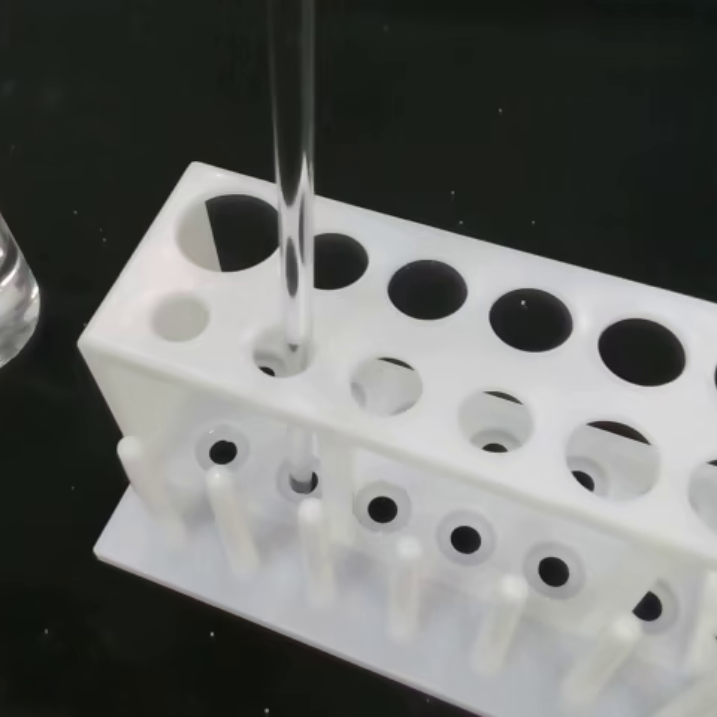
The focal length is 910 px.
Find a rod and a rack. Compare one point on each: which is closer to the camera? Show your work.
Rod: pixel (292, 181), depth: about 18.4 cm
Rack: pixel (550, 366), depth: about 23.0 cm
Compare the depths: 18.4 < 23.0
Closer: rod
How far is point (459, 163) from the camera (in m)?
0.38
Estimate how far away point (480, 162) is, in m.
0.38
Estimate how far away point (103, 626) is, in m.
0.29
